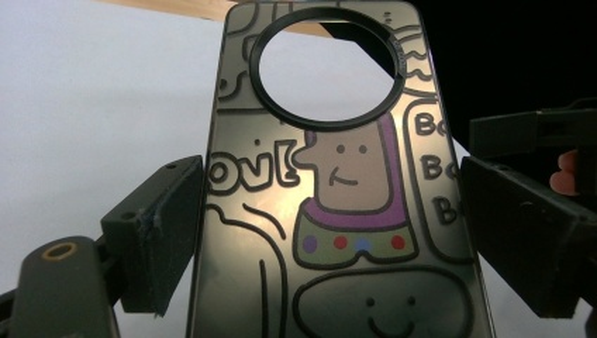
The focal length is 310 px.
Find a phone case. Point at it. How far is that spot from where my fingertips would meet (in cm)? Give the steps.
Where the fingertips would meet: at (325, 174), depth ≈ 11.2 cm
Phone case: at (337, 254), depth ≈ 7.4 cm
Forward = object depth - fingertip depth = 7.4 - 11.2 = -3.8 cm
Right of the fingertips ≈ 0.0 cm
Down from the fingertips ≈ 1.9 cm
Straight-line distance = sqrt(forward^2 + right^2 + down^2) = sqrt((-3.8)^2 + 0.0^2 + 1.9^2) = 4.2 cm
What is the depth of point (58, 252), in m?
0.061
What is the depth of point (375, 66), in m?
0.474
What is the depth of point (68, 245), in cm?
6.2
